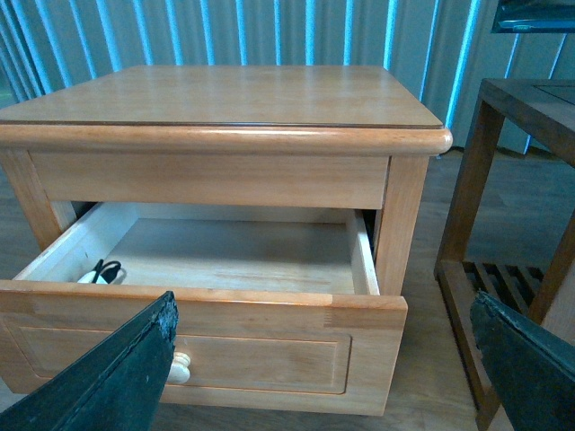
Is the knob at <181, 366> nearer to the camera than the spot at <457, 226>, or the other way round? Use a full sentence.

Between the spot at <457, 226> and the knob at <181, 366>, the lens is nearest to the knob at <181, 366>.

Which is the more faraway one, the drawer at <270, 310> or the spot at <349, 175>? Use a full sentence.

Between the drawer at <270, 310> and the spot at <349, 175>, the one lying at greater depth is the spot at <349, 175>.

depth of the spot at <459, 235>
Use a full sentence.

From where the picture was taken, the spot at <459, 235> is about 82.0 cm away.

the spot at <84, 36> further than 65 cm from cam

Yes

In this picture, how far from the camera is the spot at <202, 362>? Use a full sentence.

The camera is separated from the spot at <202, 362> by 31.1 cm.

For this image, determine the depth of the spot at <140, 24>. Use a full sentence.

The estimated depth of the spot at <140, 24> from the camera is 148.2 cm.

